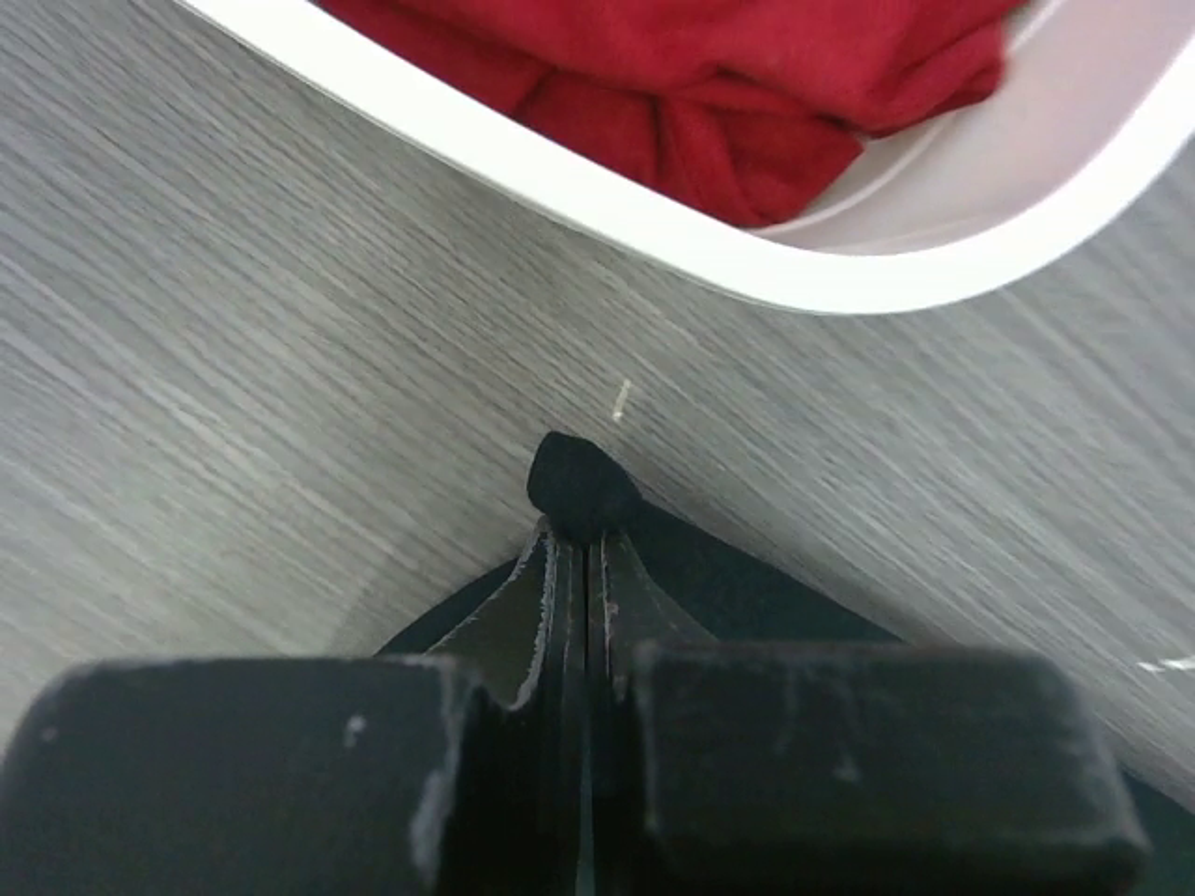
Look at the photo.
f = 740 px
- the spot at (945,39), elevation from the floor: 3.9 cm
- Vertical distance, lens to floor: 18.4 cm
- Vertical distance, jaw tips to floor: 3.9 cm
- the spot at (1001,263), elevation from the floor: 8.0 cm
